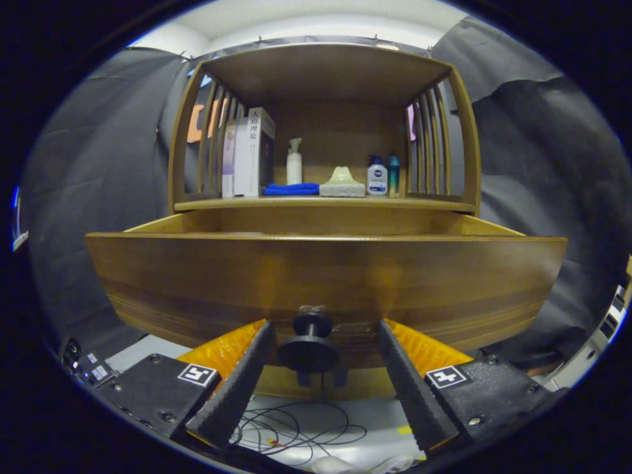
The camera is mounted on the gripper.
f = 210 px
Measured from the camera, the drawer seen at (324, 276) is 129 millimeters away.
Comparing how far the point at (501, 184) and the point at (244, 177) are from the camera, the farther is the point at (501, 184).
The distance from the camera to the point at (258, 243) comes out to 126 millimeters.
